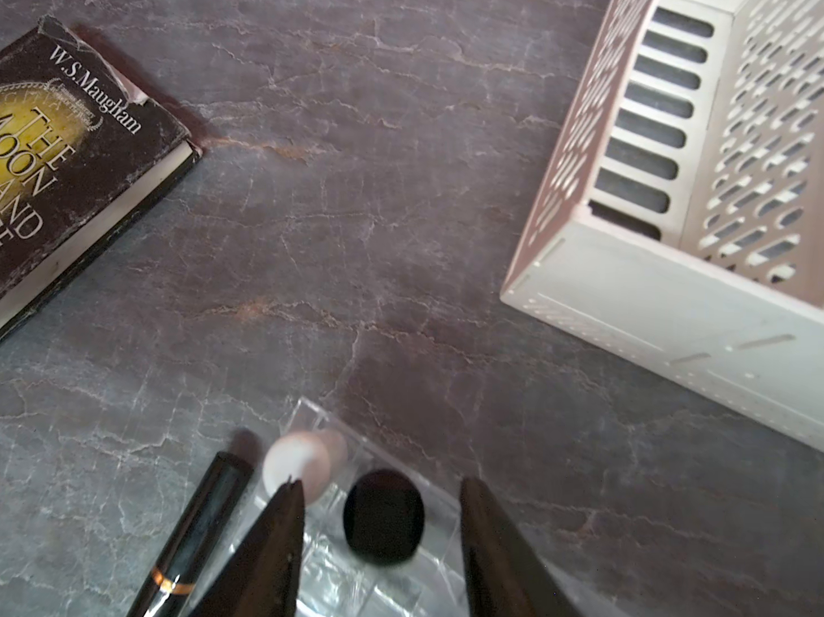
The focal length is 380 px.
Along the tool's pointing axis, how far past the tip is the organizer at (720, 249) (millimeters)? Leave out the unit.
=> 108
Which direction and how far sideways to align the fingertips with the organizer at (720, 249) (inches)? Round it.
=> right: 6
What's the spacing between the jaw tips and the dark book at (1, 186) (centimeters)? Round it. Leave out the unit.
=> 27
